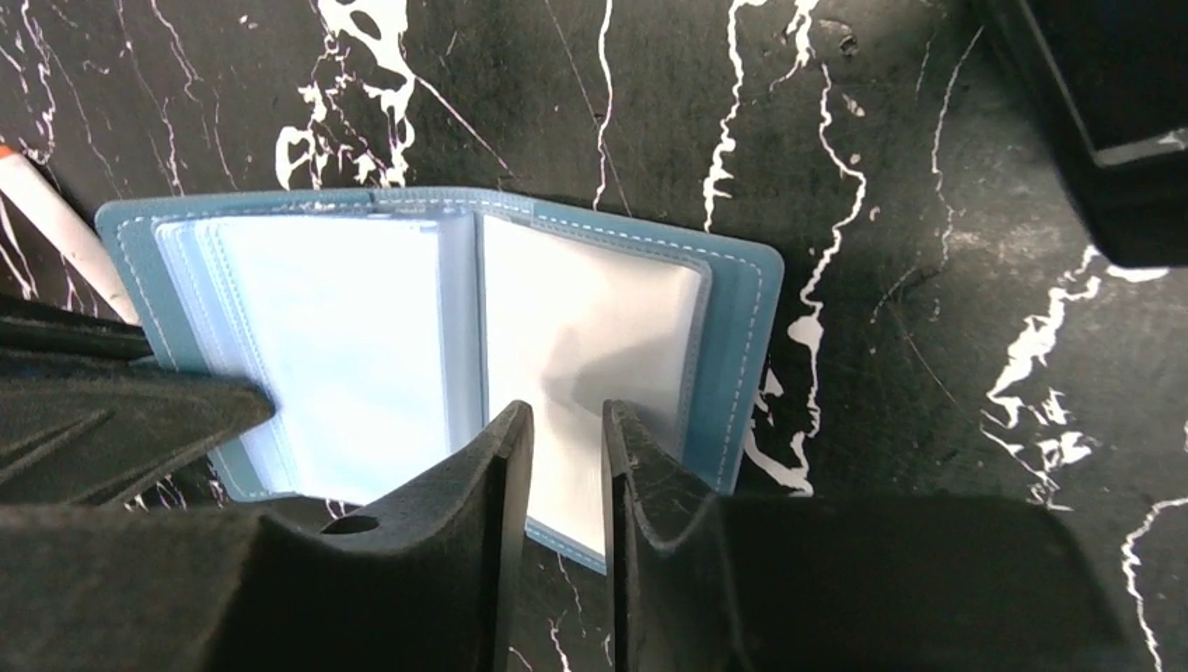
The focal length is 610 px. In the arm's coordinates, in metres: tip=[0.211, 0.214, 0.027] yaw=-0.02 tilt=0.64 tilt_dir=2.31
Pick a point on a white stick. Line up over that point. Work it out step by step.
White stick: pixel (67, 237)
Spot straight below the gripper: (581, 396)
Error right in the image ~ -0.219 m
Error up in the image ~ 0.020 m
Image right, in the arm's axes = (cos(yaw), sin(yaw)) = (cos(-0.02), sin(-0.02)) = (1.000, -0.020)
Image up, in the arm's axes = (-sin(yaw), cos(yaw)) = (0.020, 1.000)
Move = error right * image right + error up * image up = -0.219 * (1.000, -0.020) + 0.020 * (0.020, 1.000) = (-0.219, 0.024) m
Goal = tip + move = (0.211, 0.214) + (-0.219, 0.024) = (-0.008, 0.238) m
Distance to move = sqrt((-0.219)**2 + 0.024**2) = 0.220 m
Lined up before moving (within 0.02 m)? 0.220 >= 0.02, so no
